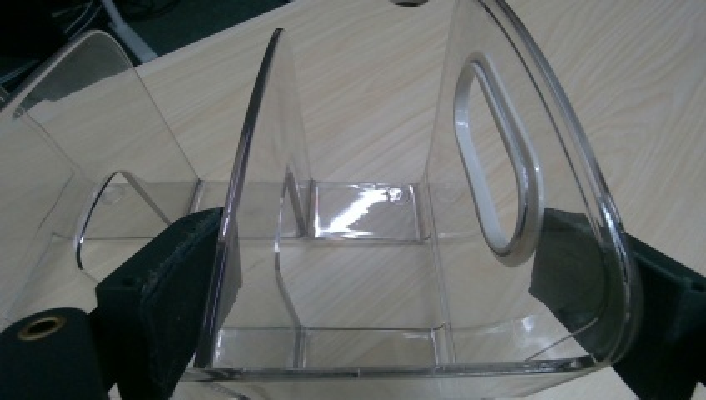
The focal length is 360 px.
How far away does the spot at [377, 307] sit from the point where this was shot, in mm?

208 millimeters.

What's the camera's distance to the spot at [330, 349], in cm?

Around 19 centimeters.

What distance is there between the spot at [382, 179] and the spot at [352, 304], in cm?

Around 10 centimeters.

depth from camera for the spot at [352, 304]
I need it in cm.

Looks like 21 centimeters.

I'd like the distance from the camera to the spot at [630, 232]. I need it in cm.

It's roughly 23 centimeters from the lens.

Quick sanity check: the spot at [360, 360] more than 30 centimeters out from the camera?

Nope.

